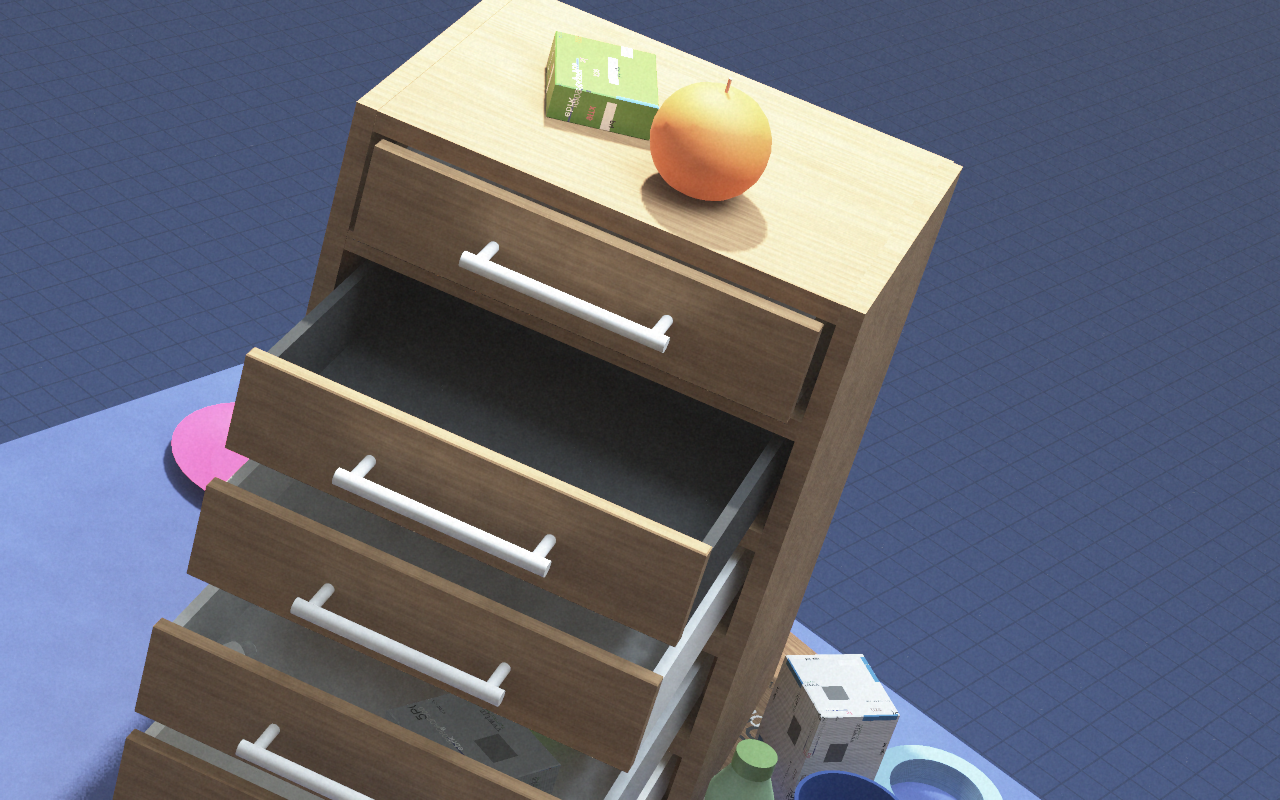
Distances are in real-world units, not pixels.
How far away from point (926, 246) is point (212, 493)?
0.543 metres

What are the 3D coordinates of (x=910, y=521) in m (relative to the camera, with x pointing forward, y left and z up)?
(4.158, -0.400, -0.180)

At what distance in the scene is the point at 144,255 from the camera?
4.210 meters

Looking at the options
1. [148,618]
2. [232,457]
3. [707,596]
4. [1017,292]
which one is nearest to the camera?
[707,596]

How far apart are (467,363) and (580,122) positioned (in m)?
0.190

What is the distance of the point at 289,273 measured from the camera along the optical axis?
4278 millimetres

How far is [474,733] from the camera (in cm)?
187.3

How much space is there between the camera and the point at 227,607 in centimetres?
191.6

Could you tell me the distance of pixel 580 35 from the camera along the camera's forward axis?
6.637 feet

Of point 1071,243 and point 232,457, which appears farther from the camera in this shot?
point 1071,243

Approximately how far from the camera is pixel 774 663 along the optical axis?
2.208 m

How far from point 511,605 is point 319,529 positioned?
169mm

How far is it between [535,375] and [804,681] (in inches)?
11.96

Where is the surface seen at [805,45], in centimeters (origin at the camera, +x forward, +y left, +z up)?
(551.5, -32.5, 69.6)

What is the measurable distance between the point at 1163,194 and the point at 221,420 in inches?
132.33

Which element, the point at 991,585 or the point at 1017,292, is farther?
the point at 1017,292

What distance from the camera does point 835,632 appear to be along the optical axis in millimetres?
3868

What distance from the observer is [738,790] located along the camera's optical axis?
77.02 inches

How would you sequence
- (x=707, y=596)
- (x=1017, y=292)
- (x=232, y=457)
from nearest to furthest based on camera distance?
(x=707, y=596)
(x=232, y=457)
(x=1017, y=292)

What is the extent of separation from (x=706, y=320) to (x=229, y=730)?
16.06 inches

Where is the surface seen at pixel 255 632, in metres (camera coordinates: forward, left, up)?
(1.945, 0.266, -0.161)

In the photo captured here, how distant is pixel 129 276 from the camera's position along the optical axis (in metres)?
4.150

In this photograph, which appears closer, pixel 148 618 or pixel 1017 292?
pixel 148 618
